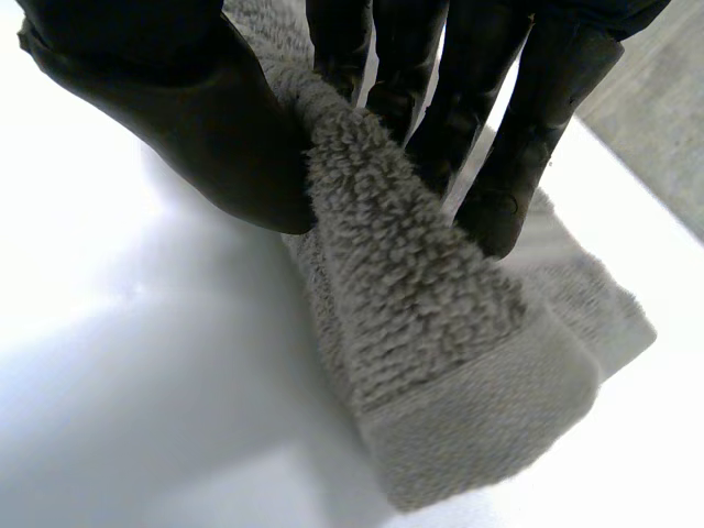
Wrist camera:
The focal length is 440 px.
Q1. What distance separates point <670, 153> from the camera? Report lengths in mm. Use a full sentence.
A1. From where the picture was taken, point <670, 153> is about 528 millimeters away.

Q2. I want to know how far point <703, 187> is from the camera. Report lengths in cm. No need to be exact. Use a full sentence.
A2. Point <703, 187> sits 51 centimeters from the camera.

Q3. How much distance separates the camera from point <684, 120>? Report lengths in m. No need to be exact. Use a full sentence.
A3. Along the camera's viewing axis, point <684, 120> is 0.51 meters out.

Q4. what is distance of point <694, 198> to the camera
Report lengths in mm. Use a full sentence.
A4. From the lens, point <694, 198> is about 517 millimeters away.

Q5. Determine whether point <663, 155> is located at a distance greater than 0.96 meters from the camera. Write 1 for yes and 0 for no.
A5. 0

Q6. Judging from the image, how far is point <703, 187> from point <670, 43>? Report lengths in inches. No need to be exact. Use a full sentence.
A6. The 3D distance between point <703, 187> and point <670, 43> comes to 7 inches.

